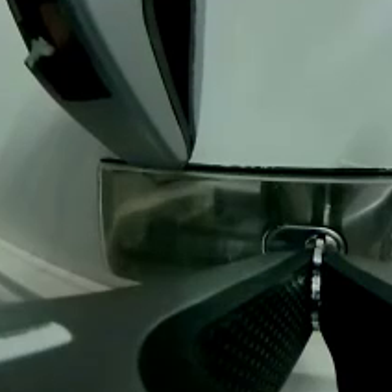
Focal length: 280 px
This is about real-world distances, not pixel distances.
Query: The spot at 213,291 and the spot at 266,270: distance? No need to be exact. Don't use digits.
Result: two centimetres
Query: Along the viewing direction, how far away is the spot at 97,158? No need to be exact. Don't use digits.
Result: nineteen centimetres
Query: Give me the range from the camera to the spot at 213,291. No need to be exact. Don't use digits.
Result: nine centimetres
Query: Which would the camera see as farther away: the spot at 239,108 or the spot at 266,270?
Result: the spot at 239,108
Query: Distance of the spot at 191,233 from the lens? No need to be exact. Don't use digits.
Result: sixteen centimetres
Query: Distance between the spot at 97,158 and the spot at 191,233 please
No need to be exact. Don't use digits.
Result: eight centimetres
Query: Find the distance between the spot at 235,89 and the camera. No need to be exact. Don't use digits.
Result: fourteen centimetres
